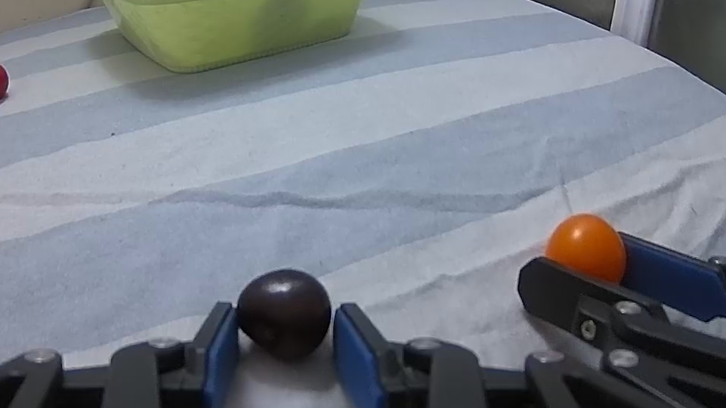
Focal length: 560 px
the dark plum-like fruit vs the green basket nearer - the dark plum-like fruit
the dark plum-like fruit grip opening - 25 mm
